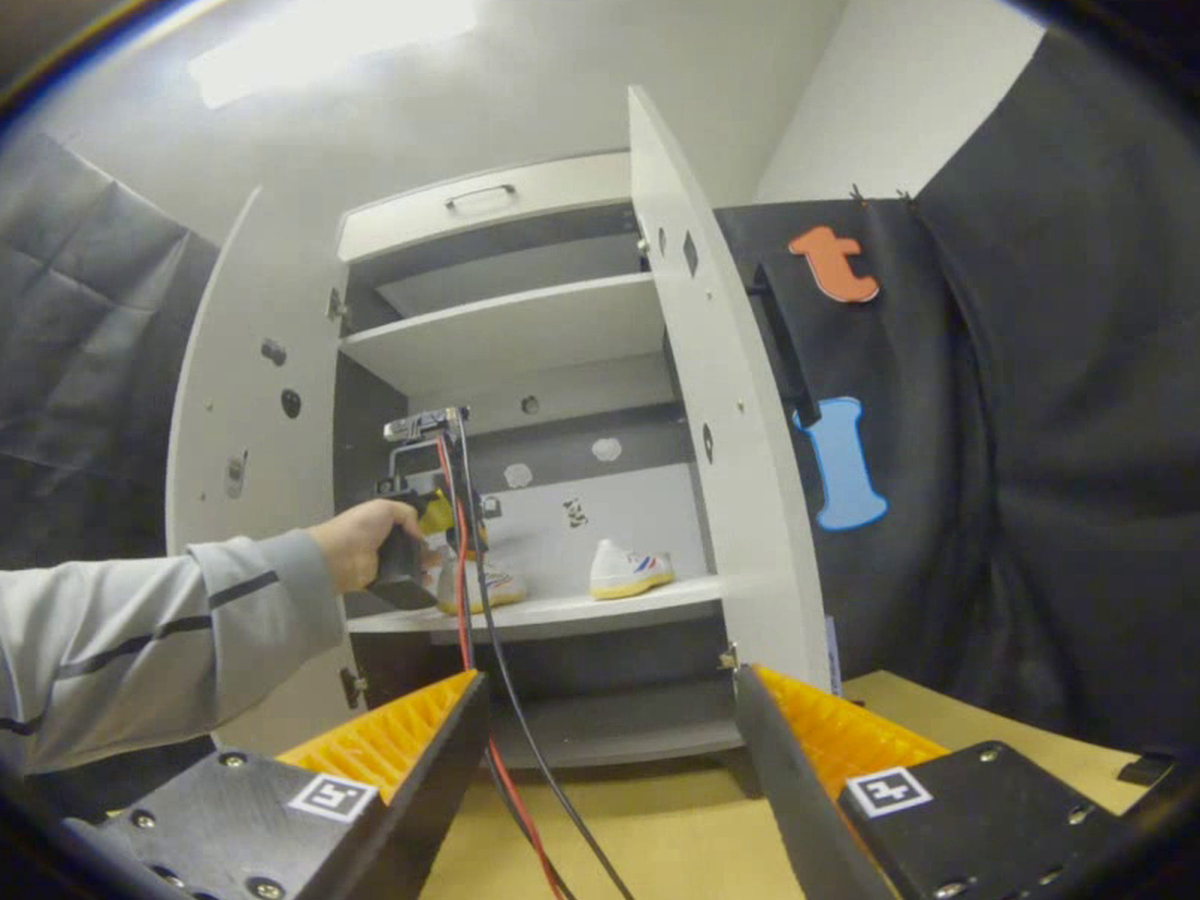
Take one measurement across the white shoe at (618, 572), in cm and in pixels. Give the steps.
True size ≈ 8.5 cm
Edges: (593, 566), (663, 583)
Apparent size = √((663 - 593)² + (583 - 566)²) = 72 px
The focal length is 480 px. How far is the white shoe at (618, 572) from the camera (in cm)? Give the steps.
Depth = focal length × true size / apparent size = 480 × 8.5 / 72 = 56.7 cm
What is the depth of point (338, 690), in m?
0.43
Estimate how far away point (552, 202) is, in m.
0.59
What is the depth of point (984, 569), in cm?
87.8
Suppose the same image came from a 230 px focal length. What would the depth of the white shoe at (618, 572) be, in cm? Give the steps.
Depth = focal length × true size / apparent size = 230 × 8.5 / 72 = 27.2 cm
